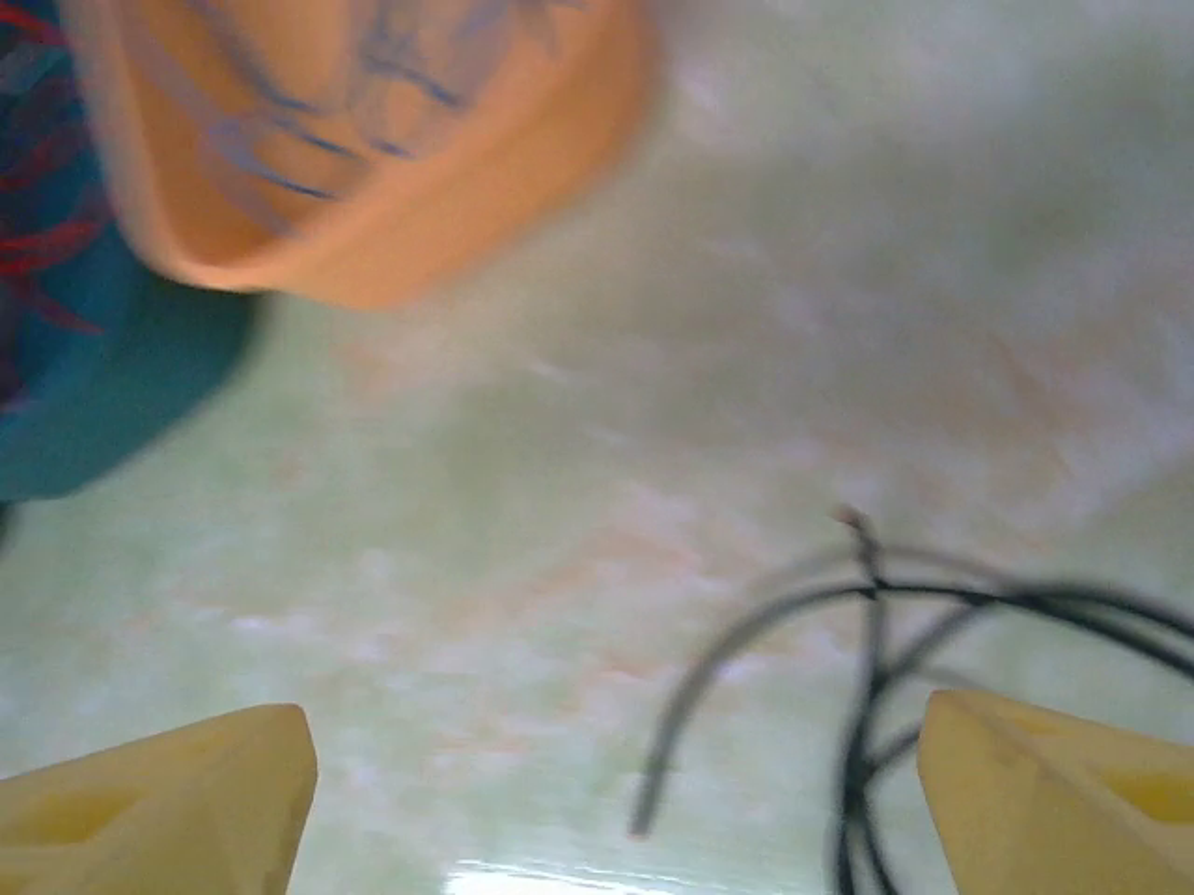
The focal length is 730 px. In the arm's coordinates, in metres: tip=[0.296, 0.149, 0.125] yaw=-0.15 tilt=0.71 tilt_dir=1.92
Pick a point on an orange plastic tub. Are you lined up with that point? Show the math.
Orange plastic tub: pixel (379, 215)
Spot straight below the gripper: (775, 648)
Error right in the image ~ -0.082 m
Error up in the image ~ 0.112 m
Image right, in the arm's axes = (cos(yaw), sin(yaw)) = (cos(-0.15), sin(-0.15)) = (0.989, -0.149)
Image up, in the arm's axes = (-sin(yaw), cos(yaw)) = (0.149, 0.989)
Move = error right * image right + error up * image up = -0.082 * (0.989, -0.149) + 0.112 * (0.149, 0.989) = (-0.064, 0.123) m
New position = tip + move = (0.296, 0.149) + (-0.064, 0.123) = (0.232, 0.272) m
Length of the move = sqrt((-0.064)**2 + 0.123**2) = 0.139 m
Lined up (within 0.02 m)? 0.139 >= 0.02, so no
